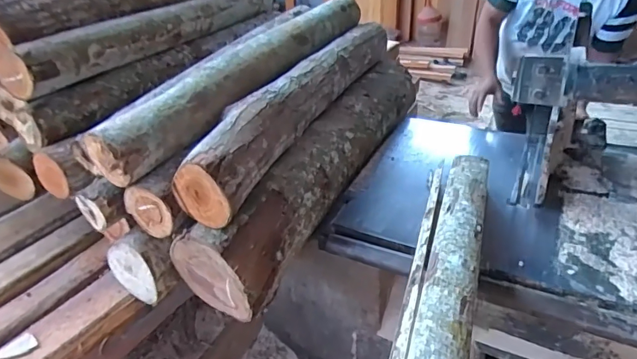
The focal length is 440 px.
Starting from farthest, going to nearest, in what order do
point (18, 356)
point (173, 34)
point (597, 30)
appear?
point (597, 30) → point (173, 34) → point (18, 356)

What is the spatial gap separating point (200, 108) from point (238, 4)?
75.1cm

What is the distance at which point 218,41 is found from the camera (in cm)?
151.3

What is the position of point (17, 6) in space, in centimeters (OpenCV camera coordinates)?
(-70.9, -40.5, 98.2)

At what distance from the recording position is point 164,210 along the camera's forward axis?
0.923m

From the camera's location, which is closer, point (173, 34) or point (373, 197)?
point (373, 197)

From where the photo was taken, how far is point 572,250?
0.971 meters

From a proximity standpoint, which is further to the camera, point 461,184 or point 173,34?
point 173,34

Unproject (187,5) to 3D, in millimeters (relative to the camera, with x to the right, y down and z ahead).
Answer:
(-422, -559, 1362)

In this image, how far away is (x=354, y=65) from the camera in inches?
55.73

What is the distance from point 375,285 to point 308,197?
31.5 cm

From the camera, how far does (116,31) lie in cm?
115.0

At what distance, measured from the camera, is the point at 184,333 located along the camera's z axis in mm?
1372

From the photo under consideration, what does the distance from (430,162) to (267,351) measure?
2.831 ft

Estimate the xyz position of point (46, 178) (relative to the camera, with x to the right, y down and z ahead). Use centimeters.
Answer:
(-68.2, -0.3, 107.5)

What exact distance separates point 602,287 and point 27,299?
128.3 cm

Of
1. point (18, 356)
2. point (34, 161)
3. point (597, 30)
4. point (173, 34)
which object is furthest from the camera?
point (597, 30)

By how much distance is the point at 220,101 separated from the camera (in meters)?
1.053

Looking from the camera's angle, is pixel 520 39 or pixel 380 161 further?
pixel 520 39

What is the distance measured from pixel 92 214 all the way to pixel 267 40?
2.168 feet

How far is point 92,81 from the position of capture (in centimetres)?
111.0

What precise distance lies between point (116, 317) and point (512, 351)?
0.995 m

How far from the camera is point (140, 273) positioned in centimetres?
101.9
